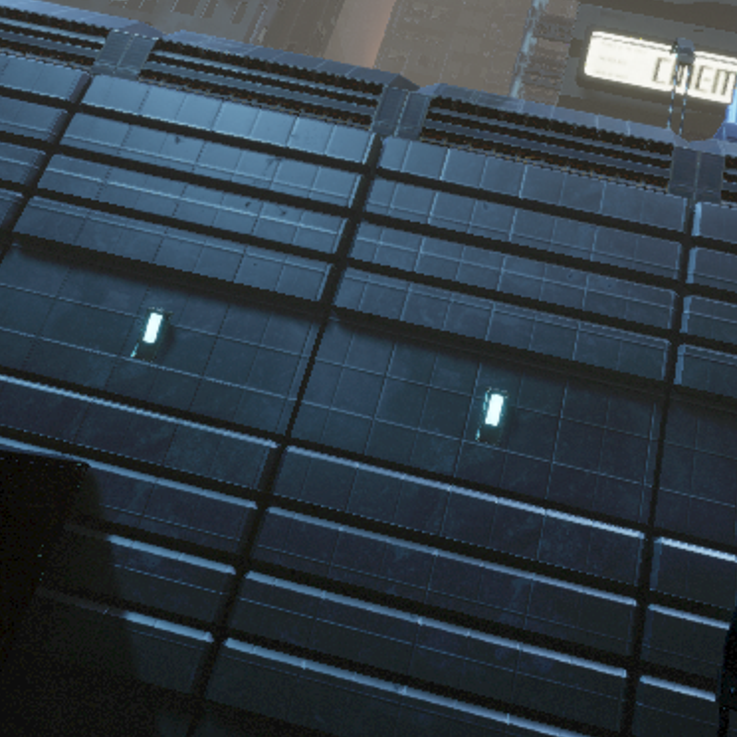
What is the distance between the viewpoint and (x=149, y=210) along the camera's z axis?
12.0 meters

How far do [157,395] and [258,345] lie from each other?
1804 millimetres

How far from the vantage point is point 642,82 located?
77.4 feet

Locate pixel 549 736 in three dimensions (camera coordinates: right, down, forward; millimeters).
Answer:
(2600, 5063, 9301)

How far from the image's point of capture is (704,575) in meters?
9.39

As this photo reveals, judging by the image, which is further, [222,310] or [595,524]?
[222,310]

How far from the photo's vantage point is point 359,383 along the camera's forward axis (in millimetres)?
10991

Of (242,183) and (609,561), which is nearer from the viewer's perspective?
(609,561)

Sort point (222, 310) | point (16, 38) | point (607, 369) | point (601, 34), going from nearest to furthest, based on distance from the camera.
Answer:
point (607, 369) → point (222, 310) → point (16, 38) → point (601, 34)

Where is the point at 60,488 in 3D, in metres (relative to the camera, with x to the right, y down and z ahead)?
(-4.46, 1.68, 10.58)

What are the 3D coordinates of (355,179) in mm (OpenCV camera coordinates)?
(-205, -3552, 11626)

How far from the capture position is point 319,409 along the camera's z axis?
1098cm

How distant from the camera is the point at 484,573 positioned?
986 cm

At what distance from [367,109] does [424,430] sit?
6568mm

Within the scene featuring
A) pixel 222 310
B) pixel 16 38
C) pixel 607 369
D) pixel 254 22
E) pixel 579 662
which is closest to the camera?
pixel 579 662

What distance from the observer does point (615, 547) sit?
965cm

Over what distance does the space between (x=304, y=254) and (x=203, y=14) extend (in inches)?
1003

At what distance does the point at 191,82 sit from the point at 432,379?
8170 millimetres

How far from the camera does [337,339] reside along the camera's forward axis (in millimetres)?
11206

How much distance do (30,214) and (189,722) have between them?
8.81 metres

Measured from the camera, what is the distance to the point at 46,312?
1204cm

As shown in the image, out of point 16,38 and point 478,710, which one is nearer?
point 478,710

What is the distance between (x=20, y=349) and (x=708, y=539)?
11841 millimetres
